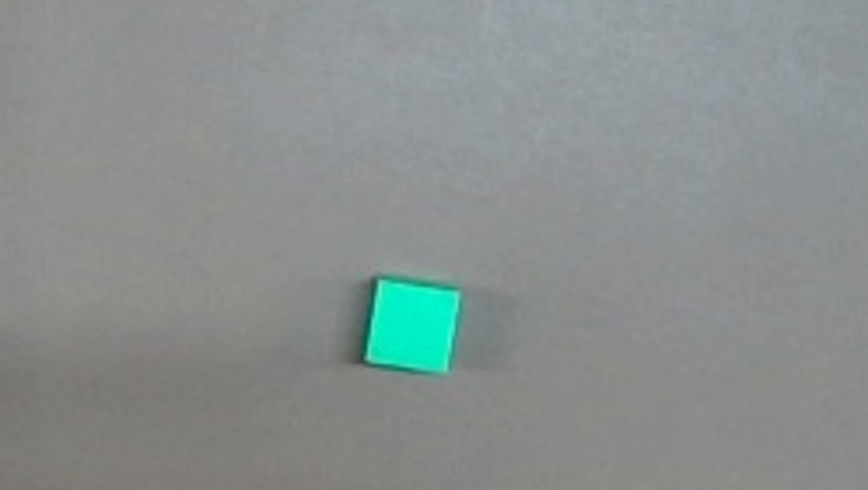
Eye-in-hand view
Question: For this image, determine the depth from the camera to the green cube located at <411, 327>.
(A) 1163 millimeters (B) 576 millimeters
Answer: B

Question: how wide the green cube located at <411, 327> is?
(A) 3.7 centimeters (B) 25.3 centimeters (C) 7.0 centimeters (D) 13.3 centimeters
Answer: A

